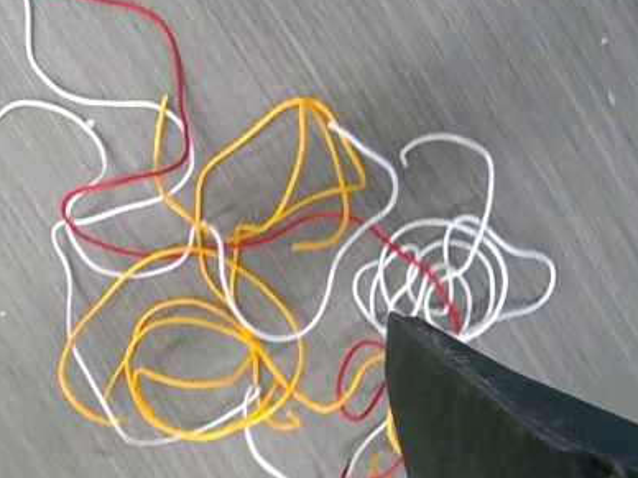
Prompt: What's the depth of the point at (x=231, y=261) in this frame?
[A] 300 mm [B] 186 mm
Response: [A] 300 mm

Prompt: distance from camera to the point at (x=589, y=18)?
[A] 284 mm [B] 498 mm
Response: [A] 284 mm

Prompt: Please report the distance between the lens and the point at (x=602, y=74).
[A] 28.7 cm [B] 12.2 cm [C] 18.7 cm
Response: [A] 28.7 cm

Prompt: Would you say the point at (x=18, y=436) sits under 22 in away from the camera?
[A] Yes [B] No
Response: [A] Yes

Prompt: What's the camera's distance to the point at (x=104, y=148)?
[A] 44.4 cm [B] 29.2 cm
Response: [B] 29.2 cm

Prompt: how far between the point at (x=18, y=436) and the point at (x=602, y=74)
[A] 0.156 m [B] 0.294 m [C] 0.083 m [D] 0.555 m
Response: [B] 0.294 m

